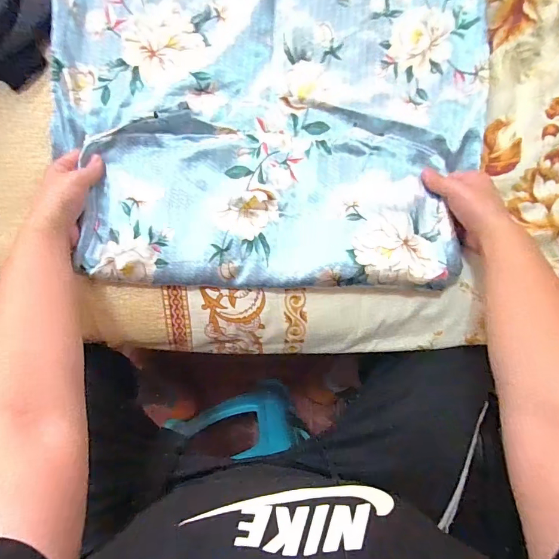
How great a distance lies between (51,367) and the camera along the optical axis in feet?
0.92

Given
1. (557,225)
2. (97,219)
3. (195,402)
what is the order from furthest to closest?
(195,402)
(557,225)
(97,219)

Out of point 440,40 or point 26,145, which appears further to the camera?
point 440,40

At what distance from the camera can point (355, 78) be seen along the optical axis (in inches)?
19.60

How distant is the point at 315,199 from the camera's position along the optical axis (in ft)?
1.54

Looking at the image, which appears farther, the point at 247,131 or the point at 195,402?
the point at 195,402

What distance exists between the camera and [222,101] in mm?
469

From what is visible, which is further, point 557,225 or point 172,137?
point 557,225

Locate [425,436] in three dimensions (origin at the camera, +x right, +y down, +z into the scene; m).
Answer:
(0.179, 0.197, 0.496)

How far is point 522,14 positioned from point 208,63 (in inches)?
14.43

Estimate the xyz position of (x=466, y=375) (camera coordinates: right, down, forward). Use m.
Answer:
(0.231, 0.123, 0.512)

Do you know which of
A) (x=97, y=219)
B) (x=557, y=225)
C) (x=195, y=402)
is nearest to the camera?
(x=97, y=219)

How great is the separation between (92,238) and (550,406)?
1.476 ft

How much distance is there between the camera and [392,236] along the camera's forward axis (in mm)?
462

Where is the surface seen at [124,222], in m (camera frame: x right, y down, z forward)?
(-0.175, -0.061, 0.444)

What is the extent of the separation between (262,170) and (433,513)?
1.445ft

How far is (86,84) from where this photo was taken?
1.519 ft

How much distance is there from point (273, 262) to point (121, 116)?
0.770 feet

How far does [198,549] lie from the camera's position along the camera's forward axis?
0.23m

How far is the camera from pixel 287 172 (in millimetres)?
471

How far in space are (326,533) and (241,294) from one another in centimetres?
27.5

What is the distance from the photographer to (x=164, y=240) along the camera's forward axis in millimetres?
440

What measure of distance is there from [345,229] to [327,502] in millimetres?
286
